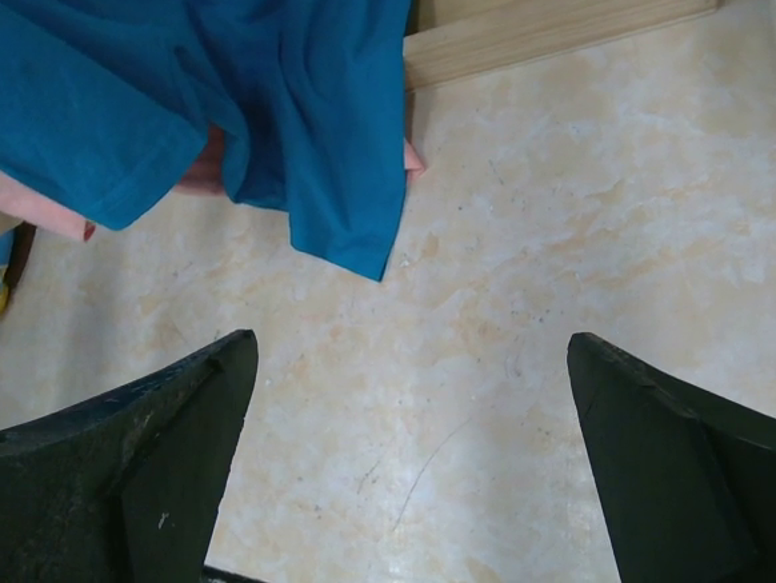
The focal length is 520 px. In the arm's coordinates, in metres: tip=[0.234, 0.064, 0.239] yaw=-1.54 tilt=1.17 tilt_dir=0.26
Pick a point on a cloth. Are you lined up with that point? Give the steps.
Cloth: pixel (140, 46)
Going straight down, the gripper lands at: (579, 371)
Offset right in the image ≈ -0.197 m
Offset up in the image ≈ 0.179 m
Image right, in the arm's axes = (cos(yaw), sin(yaw)) = (cos(-1.54), sin(-1.54)) = (0.031, -1.000)
Image up, in the arm's axes = (-sin(yaw), cos(yaw)) = (1.000, 0.031)
Move = offset right * image right + offset up * image up = -0.197 * (0.031, -1.000) + 0.179 * (1.000, 0.031) = (0.173, 0.203) m
New position = tip + move = (0.234, 0.064) + (0.173, 0.203) = (0.407, 0.267) m
Length of the move = sqrt(0.173^2 + 0.203^2) = 0.267 m
Lined up (within 0.02 m)? 0.267 >= 0.02, so no
